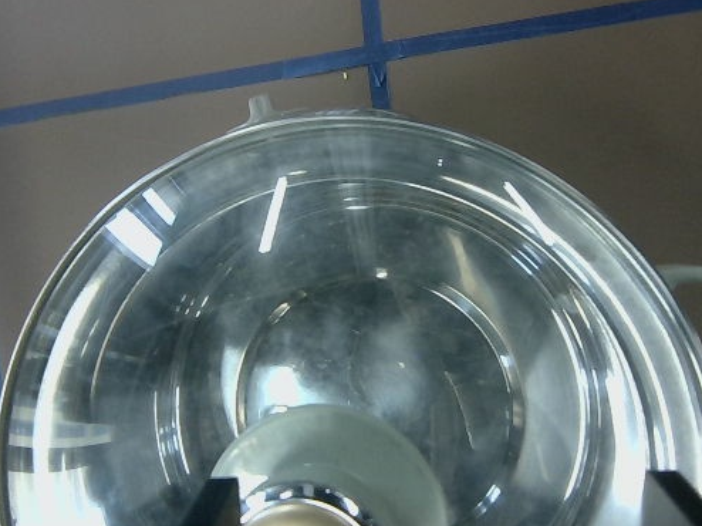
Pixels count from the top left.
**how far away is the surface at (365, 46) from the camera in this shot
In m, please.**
0.344 meters or so.

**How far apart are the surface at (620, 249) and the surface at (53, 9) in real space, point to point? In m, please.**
Somewhere around 0.332 meters.

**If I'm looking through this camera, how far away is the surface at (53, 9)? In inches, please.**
Maybe 14.7 inches.

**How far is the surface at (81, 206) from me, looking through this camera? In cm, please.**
I'd say 37.5 centimeters.

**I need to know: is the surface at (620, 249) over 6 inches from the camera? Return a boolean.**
True

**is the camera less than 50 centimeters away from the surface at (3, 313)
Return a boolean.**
True

